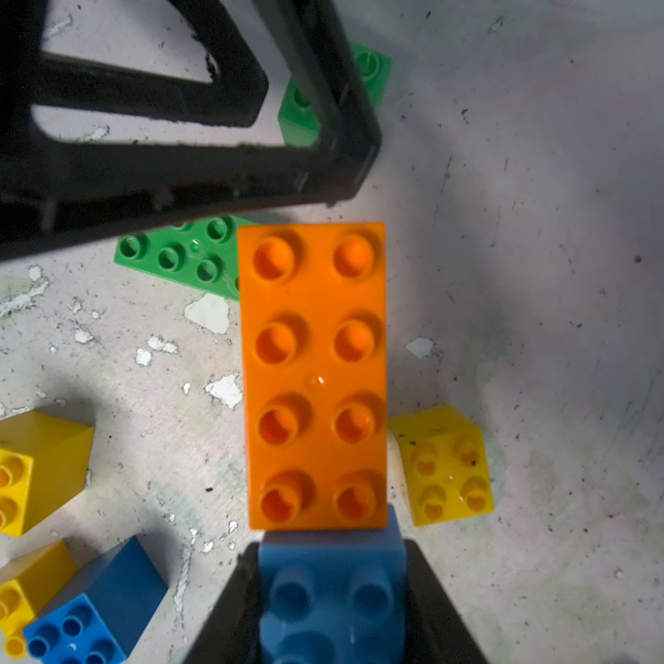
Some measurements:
<question>Which side of the orange oblong brick seen at column 311, row 270, right or left as the camera sees it, would you poke so that it slides closer to the yellow square brick seen at column 436, row 436?</question>
<answer>left</answer>
<question>Taking error as where the robot ended minus where it should be, in image x increasing rightward: if it should be at the yellow square brick seen at column 436, row 436 but ended at the orange oblong brick seen at column 311, row 270, is the error positive or negative?</question>
<answer>negative</answer>
<question>Were both items moved onto the same ray from the camera without changing their distances, which would be the occluded one, the yellow square brick seen at column 436, row 436 or the blue brick seen at column 333, row 575?</question>
<answer>the yellow square brick</answer>
